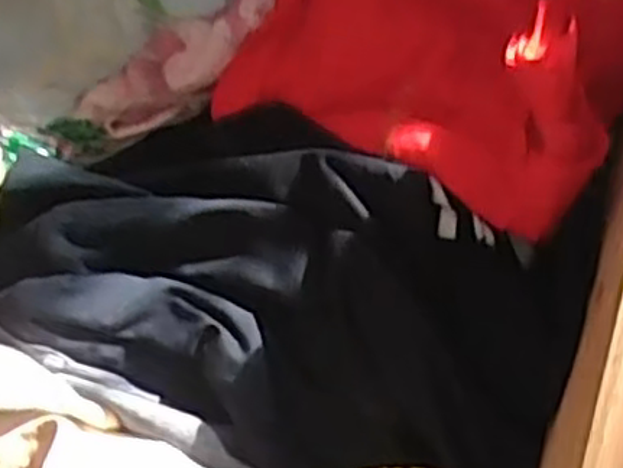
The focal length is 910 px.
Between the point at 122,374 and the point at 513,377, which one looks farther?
the point at 122,374

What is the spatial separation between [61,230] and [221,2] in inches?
6.28

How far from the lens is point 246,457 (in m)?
0.51

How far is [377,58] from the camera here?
531 millimetres

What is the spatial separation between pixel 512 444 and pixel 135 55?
1.017ft

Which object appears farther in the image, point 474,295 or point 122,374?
point 122,374

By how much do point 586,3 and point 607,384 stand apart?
8.58 inches

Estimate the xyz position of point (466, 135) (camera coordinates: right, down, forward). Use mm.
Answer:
(83, -53, 495)

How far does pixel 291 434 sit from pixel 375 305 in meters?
0.09

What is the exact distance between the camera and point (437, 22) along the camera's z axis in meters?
0.53

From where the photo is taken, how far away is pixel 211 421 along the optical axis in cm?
51.3

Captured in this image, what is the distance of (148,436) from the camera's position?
20.03 inches

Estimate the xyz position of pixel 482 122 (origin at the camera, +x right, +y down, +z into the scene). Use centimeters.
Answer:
(9.0, -5.9, 48.6)

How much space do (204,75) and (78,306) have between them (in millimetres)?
155

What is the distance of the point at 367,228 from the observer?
1.642 ft

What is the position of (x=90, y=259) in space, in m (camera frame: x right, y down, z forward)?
(-0.127, 0.015, 0.522)

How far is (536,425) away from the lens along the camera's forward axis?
0.45 metres

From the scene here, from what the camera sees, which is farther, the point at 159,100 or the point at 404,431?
the point at 159,100

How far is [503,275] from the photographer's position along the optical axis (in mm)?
483

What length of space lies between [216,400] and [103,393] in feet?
0.21

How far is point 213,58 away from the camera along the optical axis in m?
0.54
